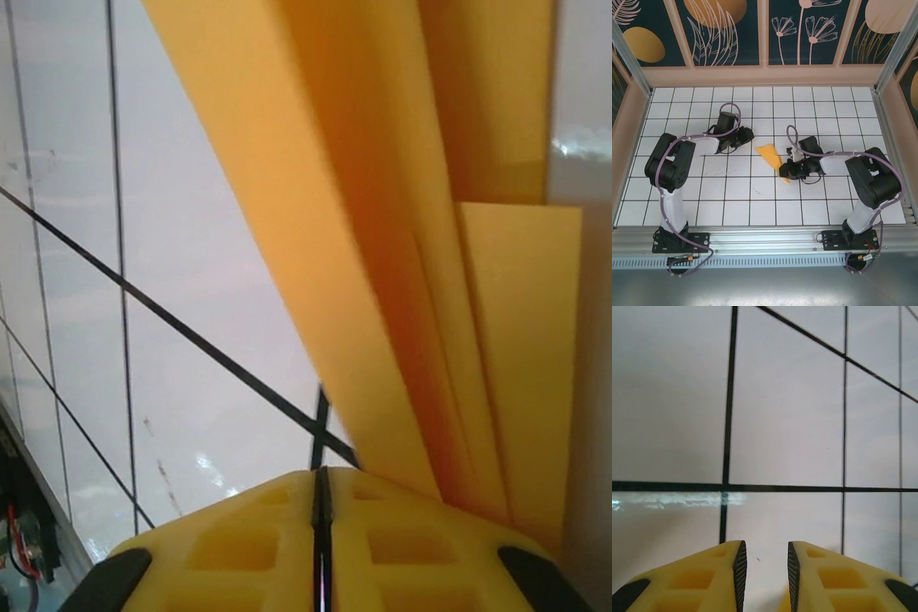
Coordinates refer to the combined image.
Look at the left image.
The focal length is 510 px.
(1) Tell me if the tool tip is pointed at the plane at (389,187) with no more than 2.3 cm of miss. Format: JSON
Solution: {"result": false}
